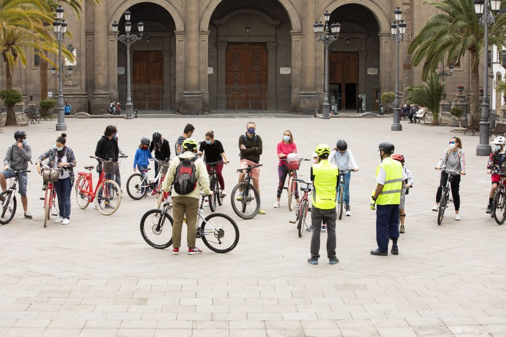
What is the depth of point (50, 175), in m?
13.023
